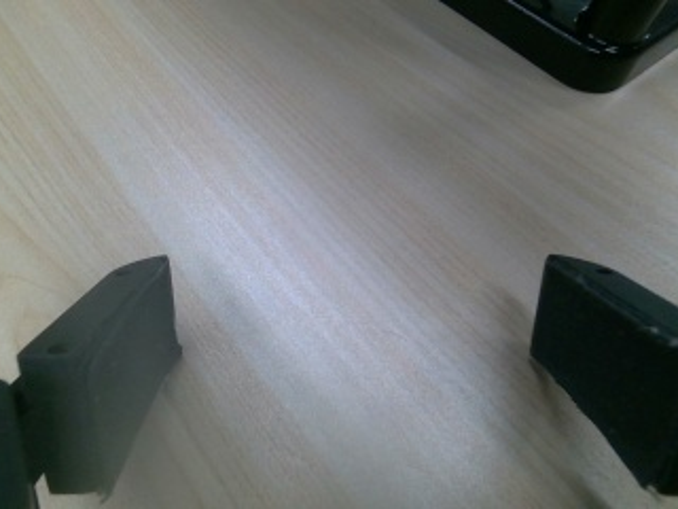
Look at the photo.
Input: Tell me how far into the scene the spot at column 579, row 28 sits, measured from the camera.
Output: 0.136 m
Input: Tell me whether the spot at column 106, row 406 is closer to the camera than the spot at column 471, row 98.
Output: yes
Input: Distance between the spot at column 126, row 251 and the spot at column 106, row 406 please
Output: 0.057 m
